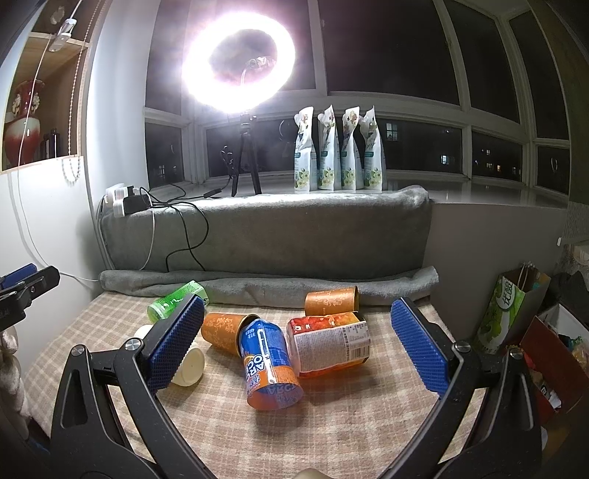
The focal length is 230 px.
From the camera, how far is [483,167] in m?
1.044

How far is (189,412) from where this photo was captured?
20.1 centimetres

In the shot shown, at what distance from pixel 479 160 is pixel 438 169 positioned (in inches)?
13.43

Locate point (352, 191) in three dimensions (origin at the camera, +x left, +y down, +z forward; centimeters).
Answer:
(-14.8, -11.1, 57.6)

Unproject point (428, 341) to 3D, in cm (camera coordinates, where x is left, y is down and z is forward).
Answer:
(-5.3, 4.3, 7.2)

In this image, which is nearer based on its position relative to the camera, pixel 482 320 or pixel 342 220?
pixel 342 220

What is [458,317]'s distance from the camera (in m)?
0.490

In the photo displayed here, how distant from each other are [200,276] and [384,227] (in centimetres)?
40.4

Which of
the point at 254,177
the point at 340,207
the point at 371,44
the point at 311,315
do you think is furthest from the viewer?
the point at 371,44

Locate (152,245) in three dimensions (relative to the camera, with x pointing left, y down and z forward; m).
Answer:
(0.352, 0.029, 0.478)

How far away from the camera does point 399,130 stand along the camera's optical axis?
3.540ft

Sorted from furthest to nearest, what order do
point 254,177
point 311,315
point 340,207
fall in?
point 254,177, point 340,207, point 311,315

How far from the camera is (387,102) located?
100.3cm

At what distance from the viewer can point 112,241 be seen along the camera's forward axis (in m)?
0.491

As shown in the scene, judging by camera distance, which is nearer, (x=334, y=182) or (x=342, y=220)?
(x=342, y=220)

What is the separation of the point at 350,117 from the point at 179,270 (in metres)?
0.587

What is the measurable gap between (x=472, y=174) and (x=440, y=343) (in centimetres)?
149.7

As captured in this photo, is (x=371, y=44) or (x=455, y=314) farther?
(x=371, y=44)

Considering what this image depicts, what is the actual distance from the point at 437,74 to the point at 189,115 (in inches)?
58.89

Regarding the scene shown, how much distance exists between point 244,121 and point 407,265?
1.647 ft

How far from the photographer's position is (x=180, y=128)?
1.049 meters

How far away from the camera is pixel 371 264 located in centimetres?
45.3

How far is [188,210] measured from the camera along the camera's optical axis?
1.472 feet
